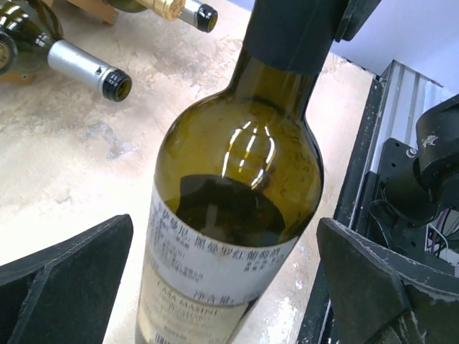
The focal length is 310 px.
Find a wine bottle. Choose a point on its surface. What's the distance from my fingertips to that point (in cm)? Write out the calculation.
Where the fingertips would meet: at (223, 223), depth ≈ 14.8 cm
Wine bottle: at (24, 16), depth ≈ 26.7 cm
Forward = object depth - fingertip depth = 26.7 - 14.8 = 11.9 cm
Right of the fingertips ≈ -17.9 cm
Down from the fingertips ≈ -16.0 cm
Total distance = √(forward² + right² + down²) = √(11.9² + (-17.9)² + (-16.0)²) = 26.8 cm
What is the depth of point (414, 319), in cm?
6.8
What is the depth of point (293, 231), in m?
0.119
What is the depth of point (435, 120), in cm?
29.5
